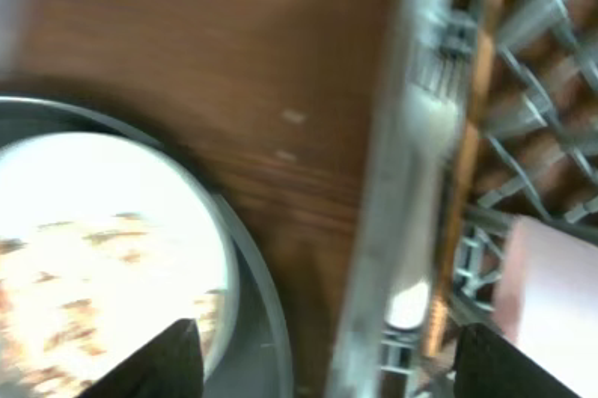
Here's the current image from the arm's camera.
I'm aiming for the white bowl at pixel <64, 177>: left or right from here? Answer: Left.
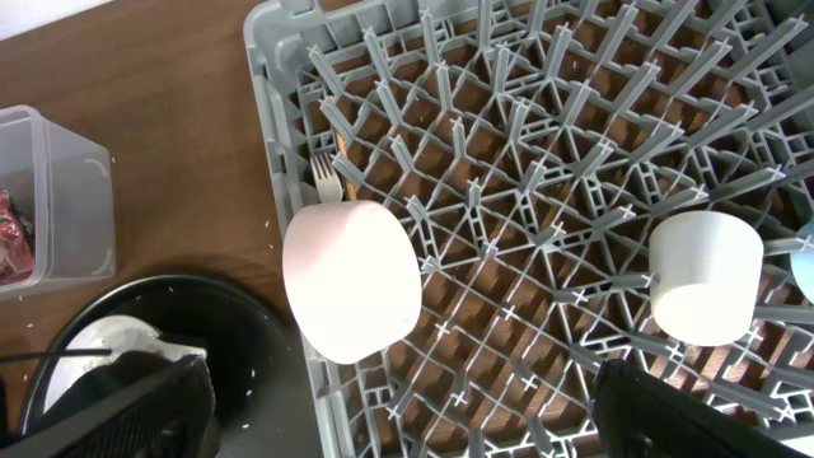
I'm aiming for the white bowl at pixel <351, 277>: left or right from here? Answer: Left.
